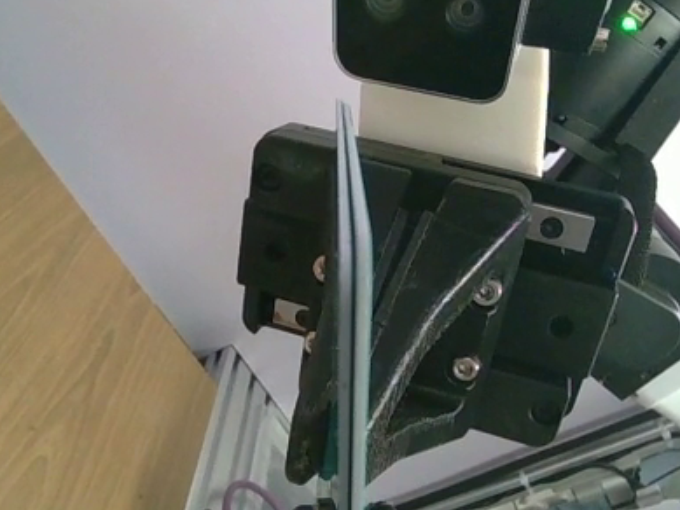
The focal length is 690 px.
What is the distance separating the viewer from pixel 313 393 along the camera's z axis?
0.380ft

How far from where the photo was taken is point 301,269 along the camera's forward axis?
19.6 centimetres

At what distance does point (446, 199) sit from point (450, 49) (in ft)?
0.110

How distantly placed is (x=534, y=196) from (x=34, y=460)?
0.339 meters

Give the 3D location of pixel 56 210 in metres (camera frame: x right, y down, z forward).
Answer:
(-0.216, -0.034, 0.525)

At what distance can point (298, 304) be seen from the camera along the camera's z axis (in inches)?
8.01

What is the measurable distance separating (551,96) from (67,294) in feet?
1.253

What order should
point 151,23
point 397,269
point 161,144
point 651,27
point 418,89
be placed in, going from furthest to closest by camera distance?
1. point 161,144
2. point 151,23
3. point 651,27
4. point 418,89
5. point 397,269

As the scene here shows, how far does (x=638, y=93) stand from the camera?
23.5 cm

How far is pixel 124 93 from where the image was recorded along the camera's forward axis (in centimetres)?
57.4

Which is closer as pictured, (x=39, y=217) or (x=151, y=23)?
(x=39, y=217)

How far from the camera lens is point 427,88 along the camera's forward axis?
6.49 inches

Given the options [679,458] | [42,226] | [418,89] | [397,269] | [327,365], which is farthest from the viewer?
[679,458]

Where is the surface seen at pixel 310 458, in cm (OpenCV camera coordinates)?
(-0.5, 3.4, 11.3)

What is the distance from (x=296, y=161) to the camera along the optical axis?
0.178 metres

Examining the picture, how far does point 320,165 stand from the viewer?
177 mm

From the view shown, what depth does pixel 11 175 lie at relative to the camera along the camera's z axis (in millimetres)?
494

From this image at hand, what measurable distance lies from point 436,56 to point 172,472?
43.9 cm

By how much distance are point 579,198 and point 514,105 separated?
2.9 cm

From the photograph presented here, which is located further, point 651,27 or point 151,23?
point 151,23

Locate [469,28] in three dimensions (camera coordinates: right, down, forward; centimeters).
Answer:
(2.8, -4.9, 15.2)

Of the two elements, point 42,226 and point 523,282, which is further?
point 42,226

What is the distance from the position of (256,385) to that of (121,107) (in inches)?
12.12
